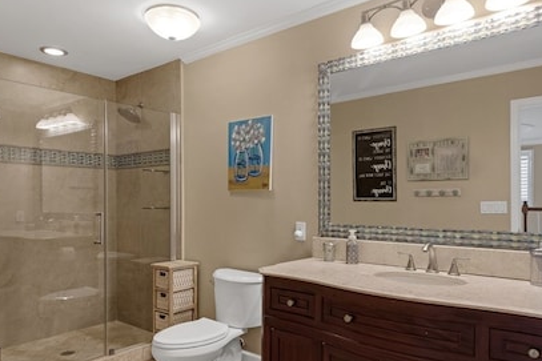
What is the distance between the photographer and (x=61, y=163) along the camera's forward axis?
10.7 ft

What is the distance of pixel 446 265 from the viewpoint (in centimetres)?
203

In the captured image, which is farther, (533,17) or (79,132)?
(79,132)

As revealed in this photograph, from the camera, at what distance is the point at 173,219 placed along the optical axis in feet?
11.0

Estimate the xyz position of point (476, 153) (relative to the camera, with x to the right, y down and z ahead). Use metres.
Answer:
(1.03, -0.13, 2.01)

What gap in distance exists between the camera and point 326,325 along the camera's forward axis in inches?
70.1

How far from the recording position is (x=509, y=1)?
6.08 feet

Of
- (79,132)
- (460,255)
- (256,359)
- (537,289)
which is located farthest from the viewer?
(79,132)

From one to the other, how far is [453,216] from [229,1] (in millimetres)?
1847

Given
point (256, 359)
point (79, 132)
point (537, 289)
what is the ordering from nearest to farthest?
point (537, 289) < point (256, 359) < point (79, 132)

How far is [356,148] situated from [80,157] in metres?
2.35

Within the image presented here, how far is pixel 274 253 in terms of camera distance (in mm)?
2773

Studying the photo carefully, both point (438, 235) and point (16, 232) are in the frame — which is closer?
point (438, 235)

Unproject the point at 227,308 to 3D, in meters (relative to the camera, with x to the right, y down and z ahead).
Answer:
(-0.31, 0.91, 2.71)

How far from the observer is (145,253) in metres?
3.42

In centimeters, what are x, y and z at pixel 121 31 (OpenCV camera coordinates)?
(-110, -109, 291)

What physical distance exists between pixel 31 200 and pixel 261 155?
1.85 meters

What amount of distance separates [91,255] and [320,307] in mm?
2256

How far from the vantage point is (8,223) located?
2.81m

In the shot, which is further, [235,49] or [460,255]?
[235,49]

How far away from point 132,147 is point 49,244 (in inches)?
42.0

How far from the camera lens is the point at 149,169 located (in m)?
3.50

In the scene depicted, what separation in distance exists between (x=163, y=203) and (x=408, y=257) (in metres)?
2.15
